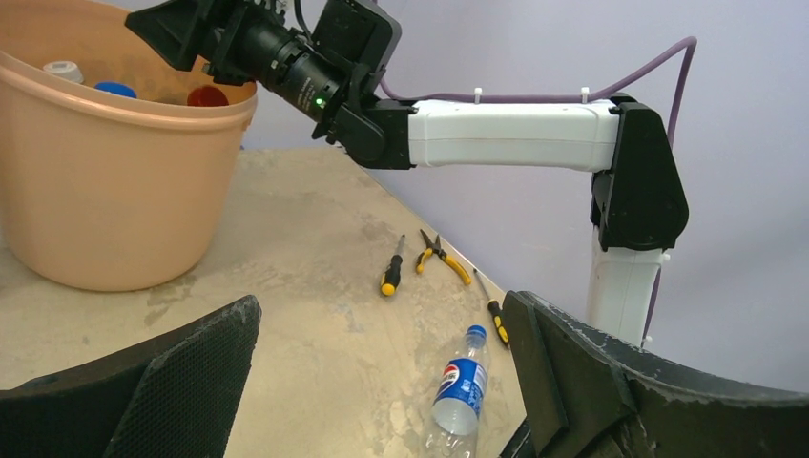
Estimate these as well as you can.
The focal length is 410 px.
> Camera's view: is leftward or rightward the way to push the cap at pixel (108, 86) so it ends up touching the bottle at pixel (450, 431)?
Rightward.
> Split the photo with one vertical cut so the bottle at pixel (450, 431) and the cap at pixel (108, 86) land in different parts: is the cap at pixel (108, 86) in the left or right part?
Left.
